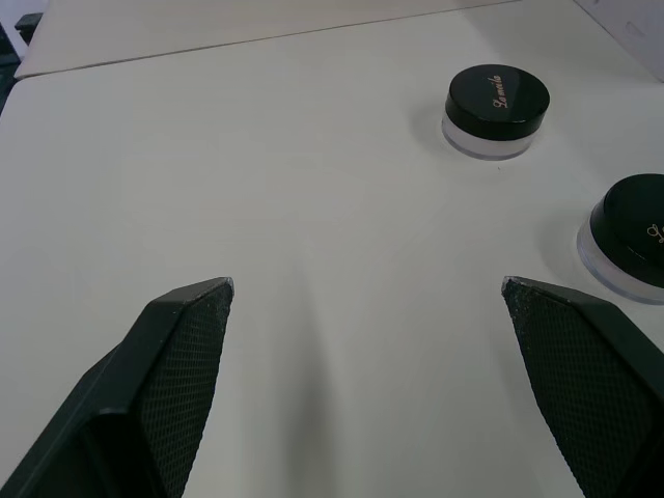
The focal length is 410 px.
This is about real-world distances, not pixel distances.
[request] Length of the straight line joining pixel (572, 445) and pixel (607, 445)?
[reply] 0.9 centimetres
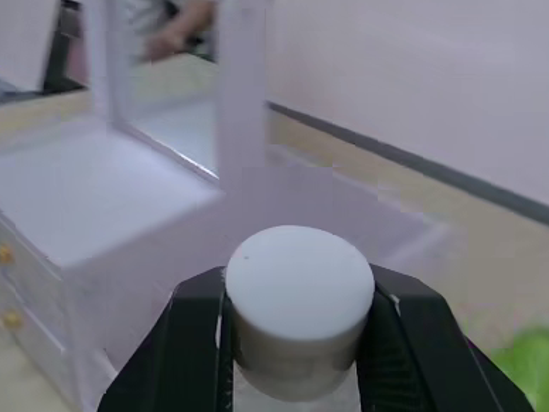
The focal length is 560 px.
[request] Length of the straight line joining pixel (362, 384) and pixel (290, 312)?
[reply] 1.8 centimetres
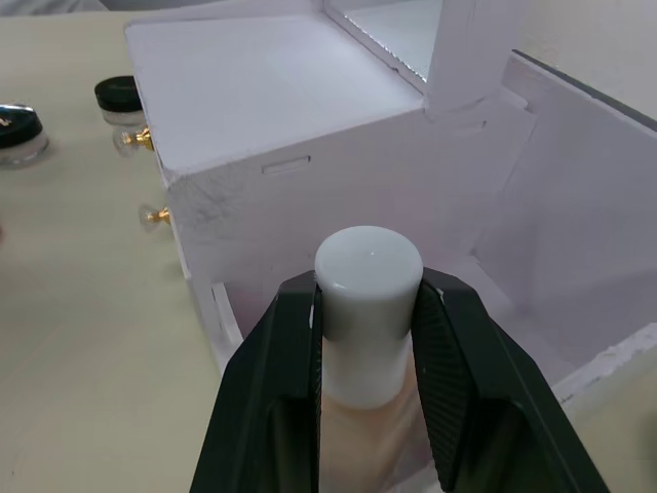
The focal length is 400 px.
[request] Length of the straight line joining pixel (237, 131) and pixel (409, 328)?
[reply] 10.7 centimetres
